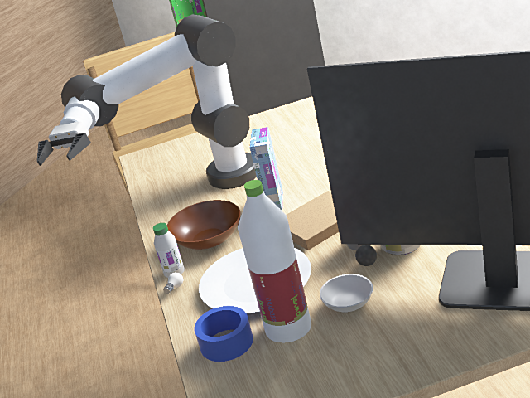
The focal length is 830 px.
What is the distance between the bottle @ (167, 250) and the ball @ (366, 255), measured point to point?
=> 0.42 m
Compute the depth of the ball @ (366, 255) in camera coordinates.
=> 1.64 m
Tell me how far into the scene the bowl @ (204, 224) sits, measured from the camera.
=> 1.93 m
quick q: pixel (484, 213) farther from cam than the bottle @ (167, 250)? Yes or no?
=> no
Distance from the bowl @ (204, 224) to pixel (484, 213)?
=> 0.71 m
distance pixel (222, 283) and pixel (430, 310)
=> 0.44 m
